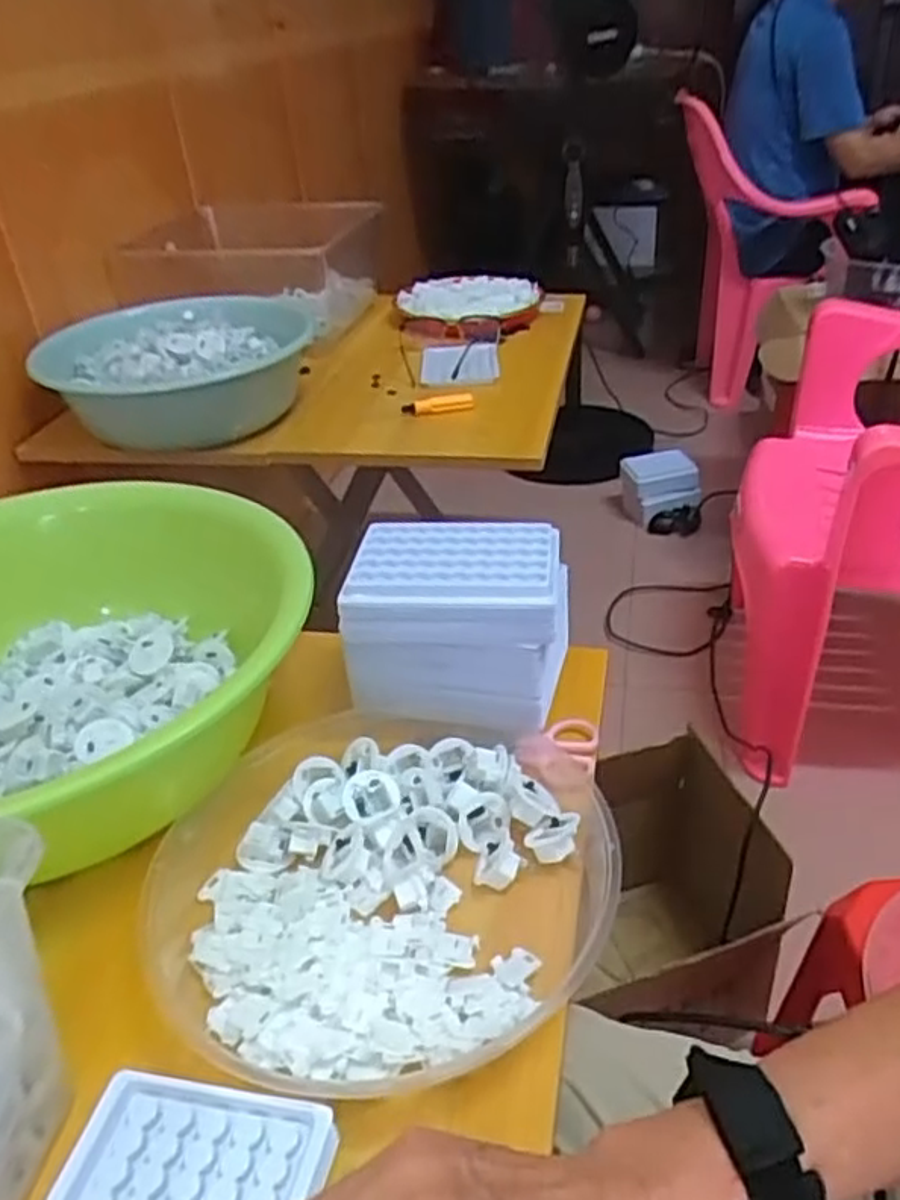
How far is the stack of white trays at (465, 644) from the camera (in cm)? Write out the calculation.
Opposite edges: (338, 628), (568, 628)
Actual span ≈ 14.9 cm
Span in the image = 568 - 338 = 230 px
Focal length ≈ 900 px
Depth = focal length × actual span / span in the image = 900 × 14.9 / 230 = 58.3 cm
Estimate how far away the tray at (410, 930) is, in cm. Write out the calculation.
Opposite edges: (145, 906), (615, 906)
Actual span ≈ 25.7 cm
Span in the image = 615 - 145 = 470 px
Depth = focal length × actual span / span in the image = 900 × 25.7 / 470 = 49.2 cm
